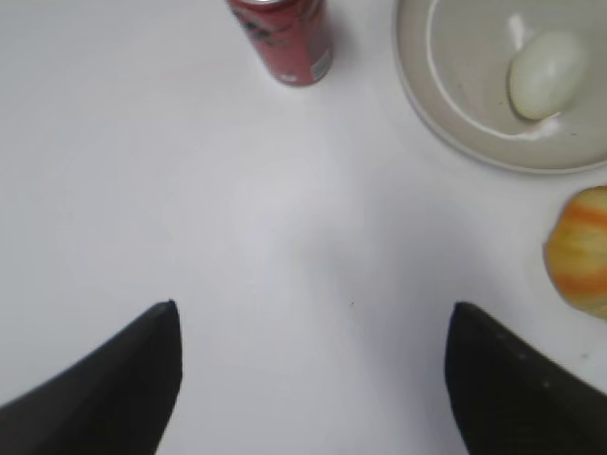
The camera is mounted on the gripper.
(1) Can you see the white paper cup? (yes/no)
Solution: no
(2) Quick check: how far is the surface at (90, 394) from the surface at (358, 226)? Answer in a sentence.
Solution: It's about 30 cm.
